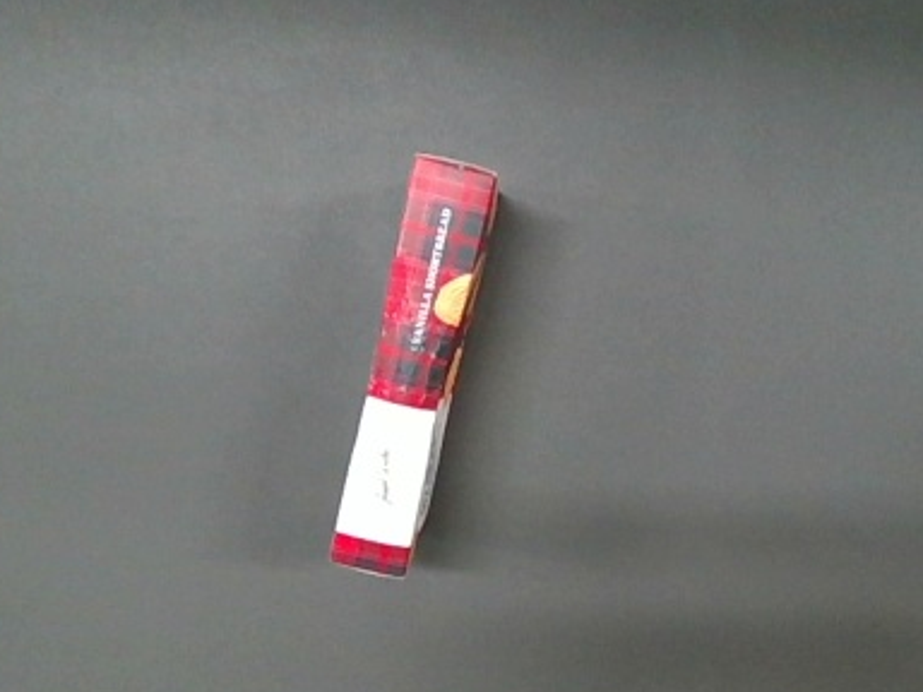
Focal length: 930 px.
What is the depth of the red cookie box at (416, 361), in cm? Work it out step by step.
Actual size ≈ 22.5 cm
Endpoints: (372, 570), (460, 161)
Apparent size = √((460 − 372)² + (570 − 161)²) = 418 px
Depth = focal length × actual size / apparent size = 930 × 22.5 / 418 = 50.1 cm
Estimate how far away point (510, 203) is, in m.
0.532
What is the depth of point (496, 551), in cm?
56.4
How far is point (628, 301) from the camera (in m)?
0.538
